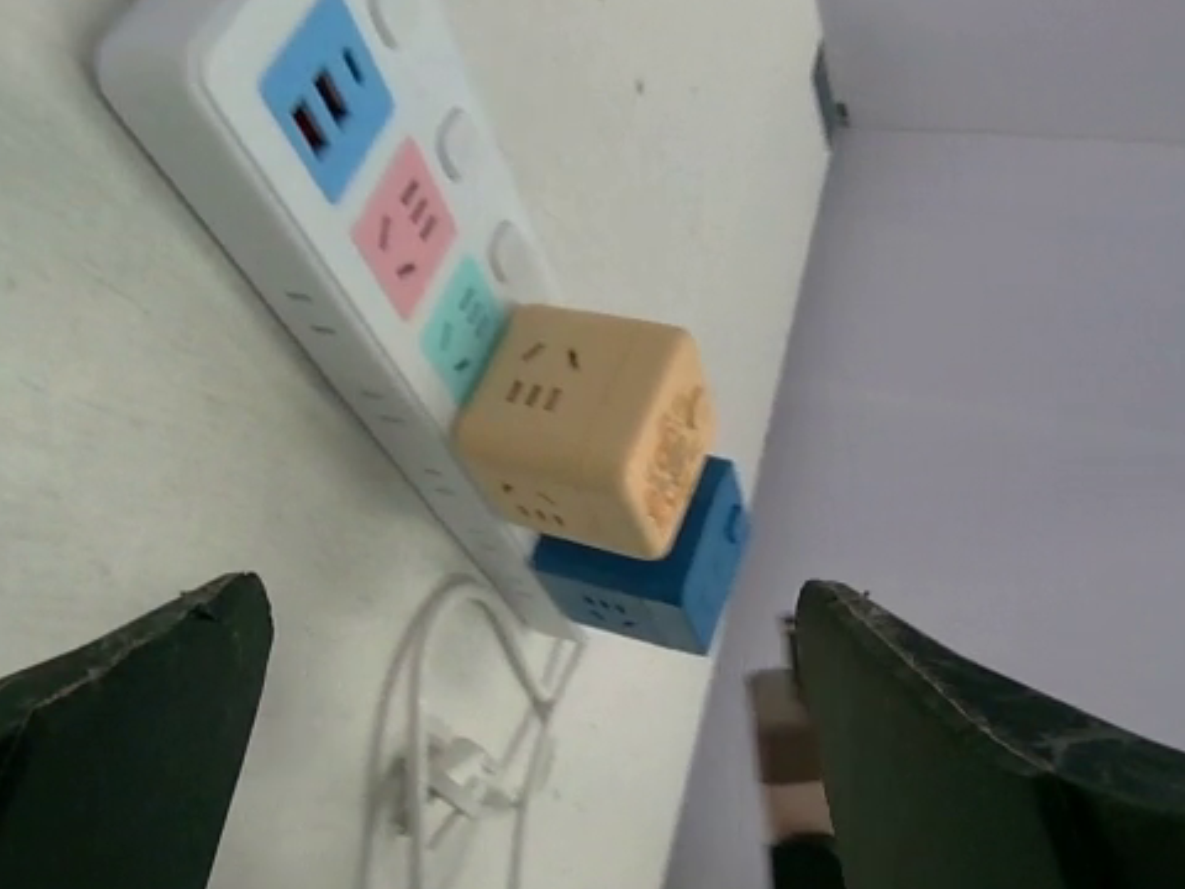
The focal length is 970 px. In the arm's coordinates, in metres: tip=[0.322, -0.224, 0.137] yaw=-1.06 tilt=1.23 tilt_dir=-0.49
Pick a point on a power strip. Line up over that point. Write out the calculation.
Power strip: at (290, 75)
Going straight down, the gripper lands at: (4, 493)
Gap right in the picture ≈ 0.056 m
Gap up in the picture ≈ 0.079 m
Picture right, in the arm's axes = (cos(yaw), sin(yaw)) = (cos(-1.06), sin(-1.06)) = (0.489, -0.872)
Picture up, in the arm's axes = (-sin(yaw), cos(yaw)) = (0.872, 0.489)
Move = gap right * picture right + gap up * picture up = 0.056 * (0.489, -0.872) + 0.079 * (0.872, 0.489) = (0.096, -0.010) m
Goal = tip + move = (0.322, -0.224) + (0.096, -0.010) = (0.418, -0.234) m
Length of the move = sqrt(0.096^2 + (-0.010)^2) = 0.097 m
Lined up before the move (within 0.02 m)? 0.097 >= 0.02, so no
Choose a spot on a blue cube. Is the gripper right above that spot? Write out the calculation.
Blue cube: at (667, 603)
Going straight down, the gripper lands at: (4, 493)
Gap right in the picture ≈ 0.166 m
Gap up in the picture ≈ -0.084 m
Picture right, in the arm's axes = (cos(yaw), sin(yaw)) = (cos(-1.06), sin(-1.06)) = (0.489, -0.872)
Picture up, in the arm's axes = (-sin(yaw), cos(yaw)) = (0.872, 0.489)
Move = gap right * picture right + gap up * picture up = 0.166 * (0.489, -0.872) + (-0.084) * (0.872, 0.489) = (0.008, -0.186) m
Goal = tip + move = (0.322, -0.224) + (0.008, -0.186) = (0.330, -0.410) m
Length of the move = sqrt(0.008^2 + (-0.186)^2) = 0.186 m
Lined up (within 0.02 m)? 0.186 >= 0.02, so no
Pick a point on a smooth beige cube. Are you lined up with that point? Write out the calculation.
Smooth beige cube: at (586, 430)
Going straight down, the gripper lands at: (4, 493)
Gap right in the picture ≈ 0.118 m
Gap up in the picture ≈ -0.011 m (as if seen from straight overhead; perspective puts the point's pixel above the landing spot)
Picture right, in the arm's axes = (cos(yaw), sin(yaw)) = (cos(-1.06), sin(-1.06)) = (0.489, -0.872)
Picture up, in the arm's axes = (-sin(yaw), cos(yaw)) = (0.872, 0.489)
Move = gap right * picture right + gap up * picture up = 0.118 * (0.489, -0.872) + (-0.011) * (0.872, 0.489) = (0.048, -0.108) m
Goal = tip + move = (0.322, -0.224) + (0.048, -0.108) = (0.370, -0.332) m
Length of the move = sqrt(0.048^2 + (-0.108)^2) = 0.118 m
Lined up (within 0.02 m)? 0.118 >= 0.02, so no
